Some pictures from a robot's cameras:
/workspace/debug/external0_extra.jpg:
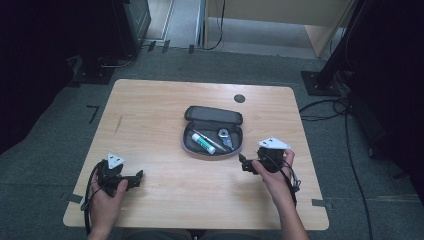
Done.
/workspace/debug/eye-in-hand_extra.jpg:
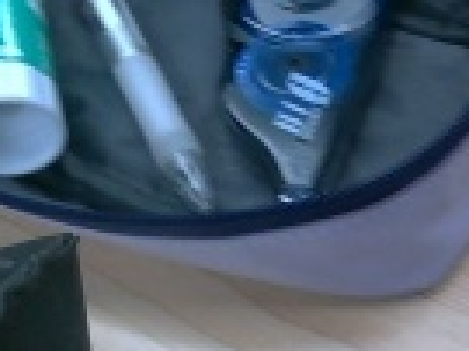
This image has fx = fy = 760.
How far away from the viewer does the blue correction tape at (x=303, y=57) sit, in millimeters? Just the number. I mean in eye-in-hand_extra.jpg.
199
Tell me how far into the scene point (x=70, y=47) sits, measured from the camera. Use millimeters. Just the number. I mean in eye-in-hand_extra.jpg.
239
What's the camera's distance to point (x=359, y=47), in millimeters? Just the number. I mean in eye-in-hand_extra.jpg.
199
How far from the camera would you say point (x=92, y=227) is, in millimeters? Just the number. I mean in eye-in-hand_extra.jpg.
174
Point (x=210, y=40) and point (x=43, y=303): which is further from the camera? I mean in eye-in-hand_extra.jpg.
point (x=210, y=40)
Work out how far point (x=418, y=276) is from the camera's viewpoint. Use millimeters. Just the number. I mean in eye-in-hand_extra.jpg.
172
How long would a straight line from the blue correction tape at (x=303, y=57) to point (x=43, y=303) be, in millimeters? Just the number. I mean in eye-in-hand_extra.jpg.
130
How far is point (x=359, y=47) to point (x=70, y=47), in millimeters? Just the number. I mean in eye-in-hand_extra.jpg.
88
